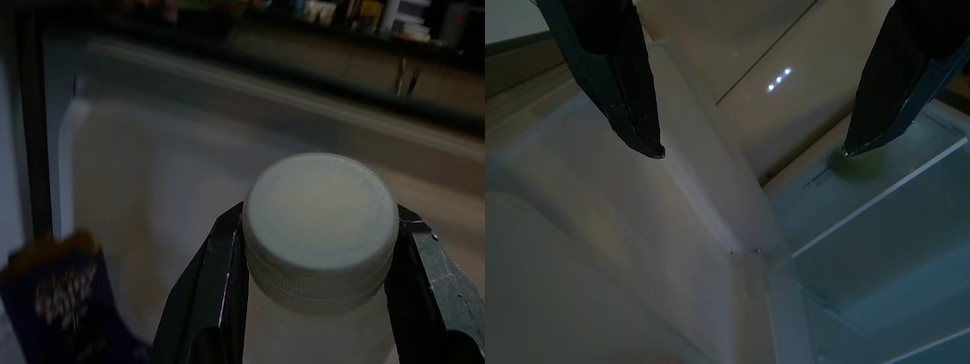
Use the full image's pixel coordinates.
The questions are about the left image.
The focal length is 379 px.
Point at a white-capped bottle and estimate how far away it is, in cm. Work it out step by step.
Pixel: (320, 238)
Endpoints: (249, 272), (386, 273)
Apparent size = √((386 - 249)² + (273 - 272)²) = 137 px
Physical size ≈ 3.0 cm
Distance from the camera = focal length · physical size / apparent size = 379 · 3.0 / 137 = 8.3 cm
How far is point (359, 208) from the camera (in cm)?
8.6
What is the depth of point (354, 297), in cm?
8.1
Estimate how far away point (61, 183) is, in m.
0.18
